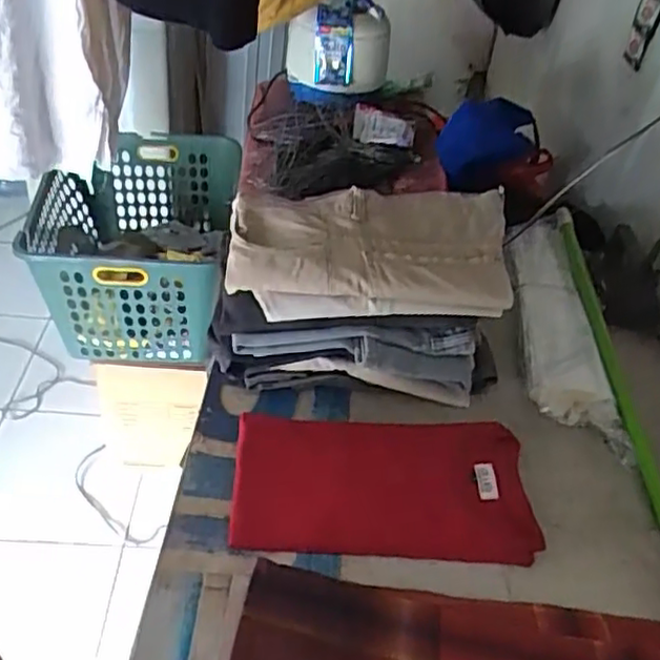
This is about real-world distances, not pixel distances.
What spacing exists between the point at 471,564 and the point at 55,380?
5.029ft

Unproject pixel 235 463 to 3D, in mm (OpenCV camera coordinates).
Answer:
(-107, 152, 790)

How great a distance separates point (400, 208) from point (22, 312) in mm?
1705

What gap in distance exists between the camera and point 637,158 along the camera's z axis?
1333 mm

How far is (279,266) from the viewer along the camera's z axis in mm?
799

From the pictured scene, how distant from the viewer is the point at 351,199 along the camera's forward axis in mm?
875

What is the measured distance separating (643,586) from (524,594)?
0.14 metres

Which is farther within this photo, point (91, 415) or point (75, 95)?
point (91, 415)

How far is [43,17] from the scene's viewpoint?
32.09 inches

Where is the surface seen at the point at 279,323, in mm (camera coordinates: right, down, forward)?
(-60, -8, 823)

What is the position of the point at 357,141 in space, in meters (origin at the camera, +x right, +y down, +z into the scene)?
(0.055, -0.373, 1.378)

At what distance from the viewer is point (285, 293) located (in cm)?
80.7

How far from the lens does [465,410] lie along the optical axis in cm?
92.1

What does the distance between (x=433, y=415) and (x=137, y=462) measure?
108.8cm

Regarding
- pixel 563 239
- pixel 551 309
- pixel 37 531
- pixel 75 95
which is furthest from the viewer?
pixel 37 531

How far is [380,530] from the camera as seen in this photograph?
73.4cm

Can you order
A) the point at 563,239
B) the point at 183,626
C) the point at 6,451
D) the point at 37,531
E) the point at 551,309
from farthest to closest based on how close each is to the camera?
the point at 6,451, the point at 37,531, the point at 563,239, the point at 551,309, the point at 183,626

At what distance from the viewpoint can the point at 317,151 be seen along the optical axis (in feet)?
4.53

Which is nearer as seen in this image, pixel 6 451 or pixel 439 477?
pixel 439 477

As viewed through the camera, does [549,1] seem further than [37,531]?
Yes

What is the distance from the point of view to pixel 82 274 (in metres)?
1.33

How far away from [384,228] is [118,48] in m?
0.42

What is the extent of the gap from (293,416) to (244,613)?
0.28 metres
